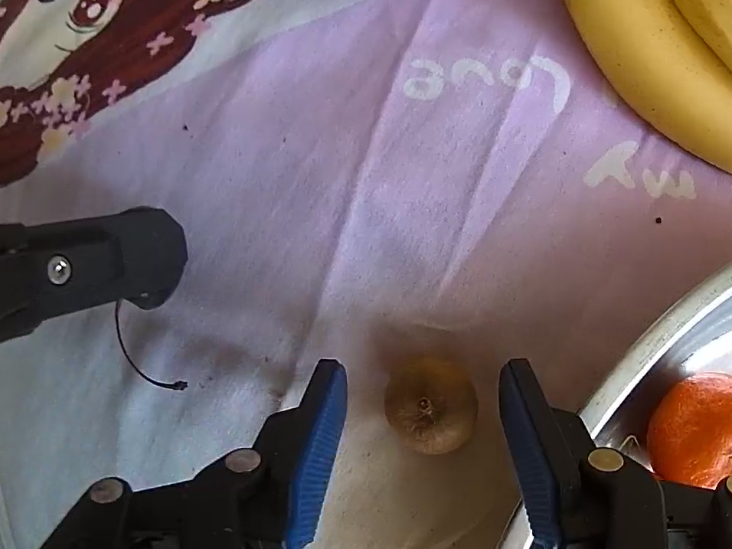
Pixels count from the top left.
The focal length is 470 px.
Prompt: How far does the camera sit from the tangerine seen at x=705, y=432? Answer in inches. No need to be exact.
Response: 4 in.

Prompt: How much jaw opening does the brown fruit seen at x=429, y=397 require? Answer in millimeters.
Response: 25 mm.

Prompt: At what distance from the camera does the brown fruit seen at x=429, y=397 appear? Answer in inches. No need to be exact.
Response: 5 in.

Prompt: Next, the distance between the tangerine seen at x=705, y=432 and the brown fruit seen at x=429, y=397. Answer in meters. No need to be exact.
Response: 0.08 m.

